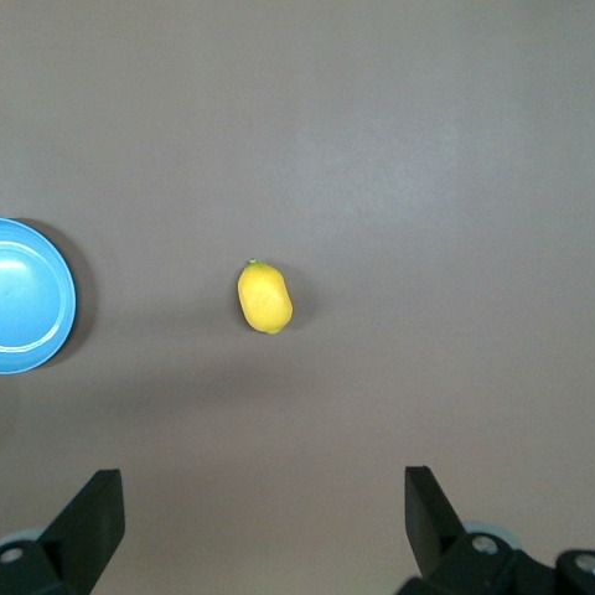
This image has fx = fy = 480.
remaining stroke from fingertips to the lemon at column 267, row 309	39.8 centimeters
